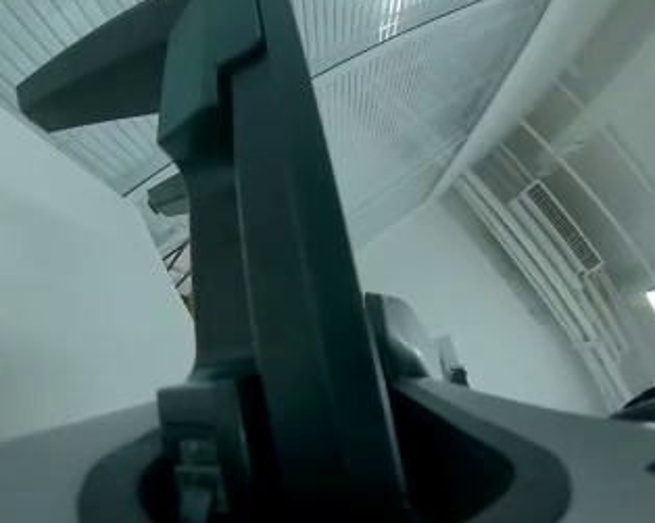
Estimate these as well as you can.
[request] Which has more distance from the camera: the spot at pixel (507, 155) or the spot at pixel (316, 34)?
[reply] the spot at pixel (507, 155)
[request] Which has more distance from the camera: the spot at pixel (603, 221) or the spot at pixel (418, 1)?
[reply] the spot at pixel (603, 221)
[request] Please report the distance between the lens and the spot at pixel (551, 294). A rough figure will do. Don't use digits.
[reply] eight feet
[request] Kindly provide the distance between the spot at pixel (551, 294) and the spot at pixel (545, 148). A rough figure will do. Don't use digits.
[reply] four feet
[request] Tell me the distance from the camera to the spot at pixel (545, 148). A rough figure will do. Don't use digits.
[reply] eight feet
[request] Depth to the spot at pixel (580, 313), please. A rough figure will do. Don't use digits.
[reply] eight feet
